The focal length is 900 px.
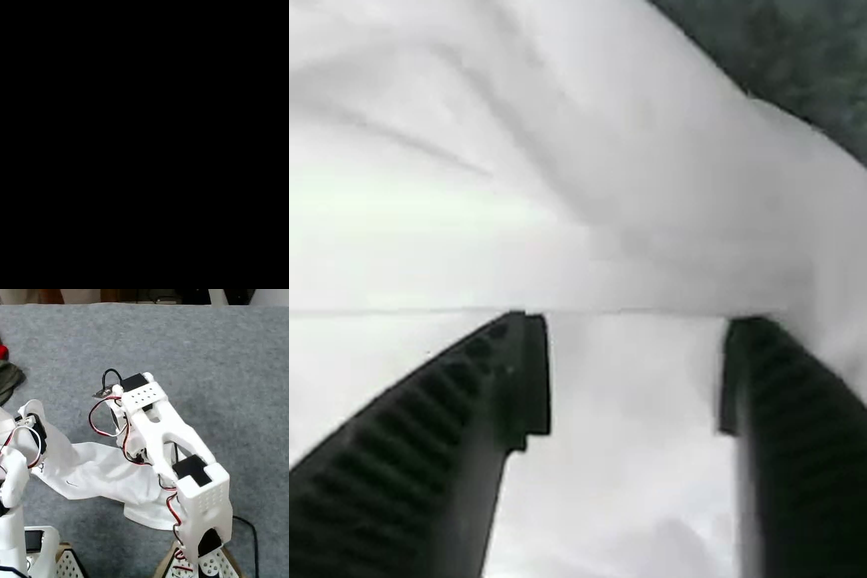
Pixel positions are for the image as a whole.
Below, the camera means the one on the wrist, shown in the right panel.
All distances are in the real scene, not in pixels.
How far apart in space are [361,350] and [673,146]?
70 millimetres

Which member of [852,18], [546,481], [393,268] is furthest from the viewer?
[546,481]

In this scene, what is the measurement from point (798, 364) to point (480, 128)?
2.09 inches

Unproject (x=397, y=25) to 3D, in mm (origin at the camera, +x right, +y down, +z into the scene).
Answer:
(-23, -33, 112)

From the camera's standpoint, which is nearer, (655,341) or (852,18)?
(852,18)

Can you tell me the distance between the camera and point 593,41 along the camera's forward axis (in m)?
0.11

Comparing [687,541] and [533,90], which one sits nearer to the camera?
[533,90]

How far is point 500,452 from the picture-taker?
0.397 ft

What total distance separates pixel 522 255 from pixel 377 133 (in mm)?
28

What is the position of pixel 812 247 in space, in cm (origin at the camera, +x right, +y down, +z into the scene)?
(3.4, -0.6, 13.1)

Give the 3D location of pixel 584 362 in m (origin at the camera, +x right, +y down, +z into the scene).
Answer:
(0.001, 0.013, 0.156)

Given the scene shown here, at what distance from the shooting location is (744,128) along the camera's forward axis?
118 millimetres

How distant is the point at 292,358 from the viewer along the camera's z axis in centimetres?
16.2

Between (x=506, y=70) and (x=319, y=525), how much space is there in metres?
0.06

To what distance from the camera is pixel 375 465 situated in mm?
100

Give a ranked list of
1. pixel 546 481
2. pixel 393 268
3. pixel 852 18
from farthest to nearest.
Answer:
1. pixel 546 481
2. pixel 393 268
3. pixel 852 18

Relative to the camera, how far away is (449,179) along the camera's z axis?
0.13m

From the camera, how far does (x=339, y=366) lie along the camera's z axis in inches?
6.38

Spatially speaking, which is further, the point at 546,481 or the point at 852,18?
the point at 546,481

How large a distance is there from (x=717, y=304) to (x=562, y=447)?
4.8 centimetres

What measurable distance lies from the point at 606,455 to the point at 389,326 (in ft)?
0.16

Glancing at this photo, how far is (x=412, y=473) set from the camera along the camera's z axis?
0.327ft

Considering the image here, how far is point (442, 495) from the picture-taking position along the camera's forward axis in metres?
0.10
